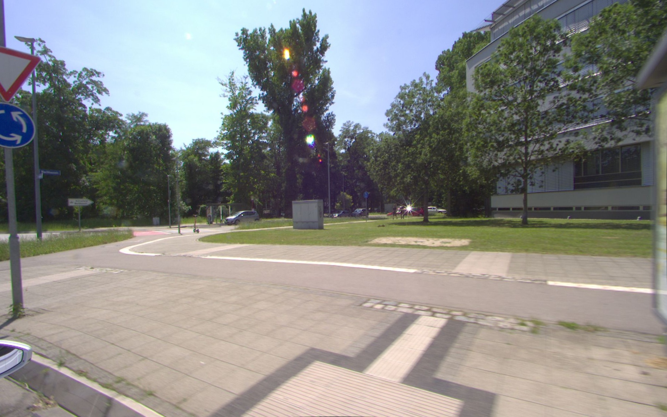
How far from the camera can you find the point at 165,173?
4308cm

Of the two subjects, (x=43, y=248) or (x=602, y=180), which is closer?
(x=43, y=248)

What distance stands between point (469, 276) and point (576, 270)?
2075 millimetres

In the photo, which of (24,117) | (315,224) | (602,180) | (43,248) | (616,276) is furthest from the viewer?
(602,180)

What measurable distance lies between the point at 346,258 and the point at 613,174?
79.8ft

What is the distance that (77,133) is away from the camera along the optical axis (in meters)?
42.6

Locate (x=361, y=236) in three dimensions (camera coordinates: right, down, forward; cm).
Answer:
(104, 76, 1262)

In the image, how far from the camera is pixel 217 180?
61080 mm

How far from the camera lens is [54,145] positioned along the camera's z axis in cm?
3899

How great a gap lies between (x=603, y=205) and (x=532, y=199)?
567cm

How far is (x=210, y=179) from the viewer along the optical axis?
64.8 meters

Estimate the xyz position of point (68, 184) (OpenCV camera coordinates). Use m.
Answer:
(-30.71, -3.40, 39.46)

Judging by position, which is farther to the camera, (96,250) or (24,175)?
(24,175)

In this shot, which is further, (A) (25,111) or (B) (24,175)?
(B) (24,175)

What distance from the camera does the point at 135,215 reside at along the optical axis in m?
44.3

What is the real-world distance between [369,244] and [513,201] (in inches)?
1002

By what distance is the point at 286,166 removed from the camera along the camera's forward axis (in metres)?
69.0

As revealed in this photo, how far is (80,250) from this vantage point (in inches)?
490

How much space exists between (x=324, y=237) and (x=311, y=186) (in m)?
53.0

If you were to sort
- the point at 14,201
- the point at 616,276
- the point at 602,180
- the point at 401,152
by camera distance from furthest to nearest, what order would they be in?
the point at 14,201, the point at 401,152, the point at 602,180, the point at 616,276

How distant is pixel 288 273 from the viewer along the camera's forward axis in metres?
6.62

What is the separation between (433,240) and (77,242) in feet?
46.8

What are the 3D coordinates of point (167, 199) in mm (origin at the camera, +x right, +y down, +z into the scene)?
(-21437, -1919, 44021)
